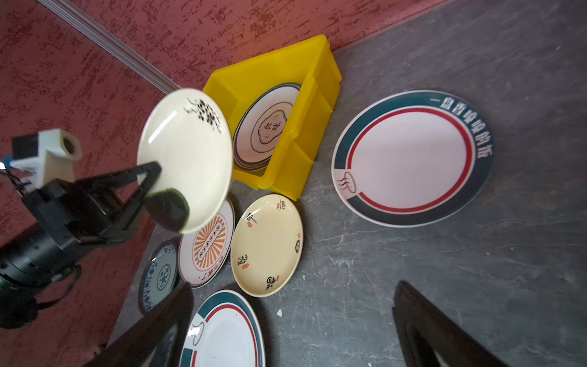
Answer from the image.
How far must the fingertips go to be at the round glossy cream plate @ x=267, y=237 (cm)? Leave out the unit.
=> 27.4
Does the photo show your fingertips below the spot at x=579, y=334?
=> no
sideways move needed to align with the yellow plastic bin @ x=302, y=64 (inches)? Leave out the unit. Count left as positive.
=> -1.1
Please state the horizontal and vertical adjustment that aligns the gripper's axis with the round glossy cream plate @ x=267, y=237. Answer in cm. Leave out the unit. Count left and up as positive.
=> 3.5, -16.2
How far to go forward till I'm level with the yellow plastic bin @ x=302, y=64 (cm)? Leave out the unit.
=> 36.6
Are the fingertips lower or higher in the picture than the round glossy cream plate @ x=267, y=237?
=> lower
